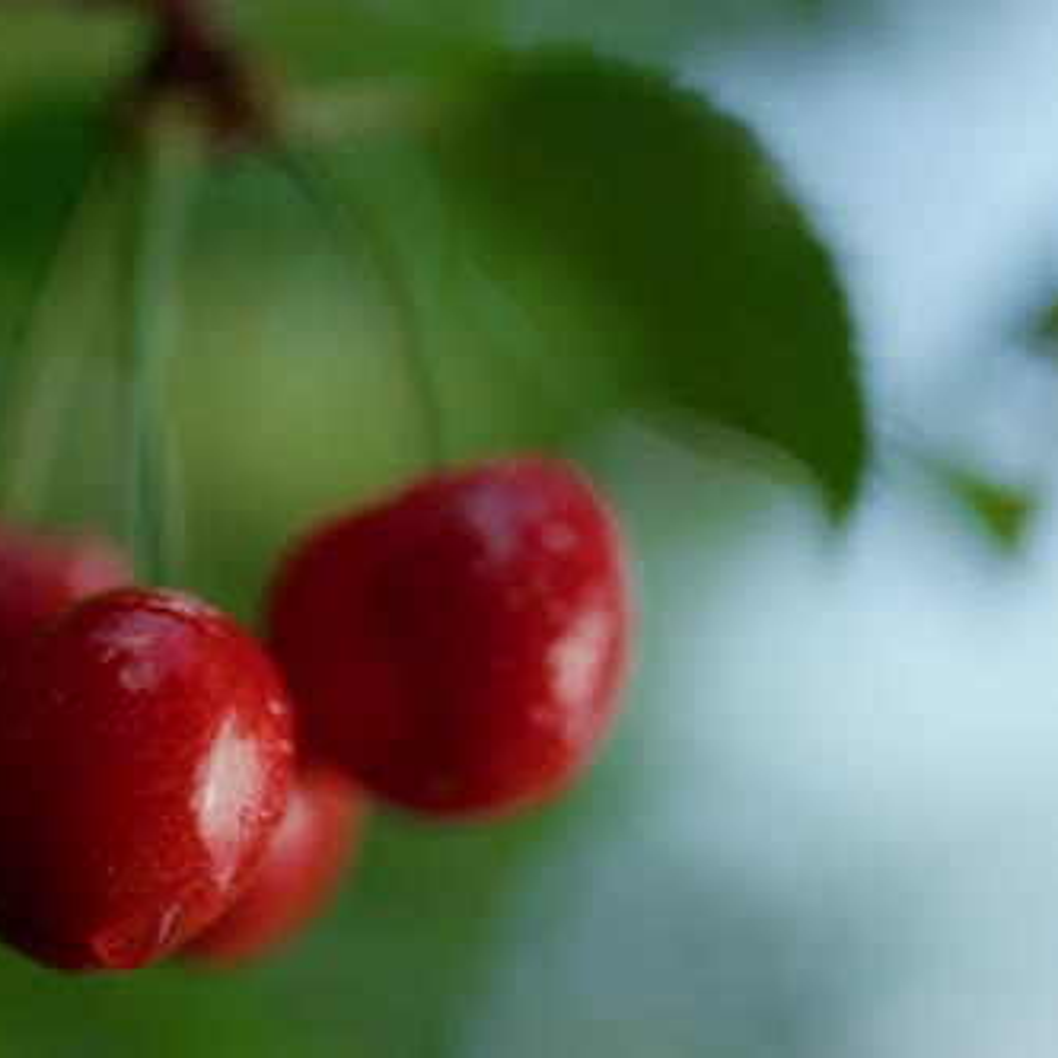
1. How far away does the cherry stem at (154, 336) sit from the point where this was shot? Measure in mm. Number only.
203
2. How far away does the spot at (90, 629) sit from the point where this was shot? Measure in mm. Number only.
173
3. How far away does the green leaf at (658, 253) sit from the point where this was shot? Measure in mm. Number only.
208
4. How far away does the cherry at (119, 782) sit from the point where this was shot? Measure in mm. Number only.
169
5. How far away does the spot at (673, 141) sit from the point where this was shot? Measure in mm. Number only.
203
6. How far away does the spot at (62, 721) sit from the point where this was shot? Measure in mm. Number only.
170
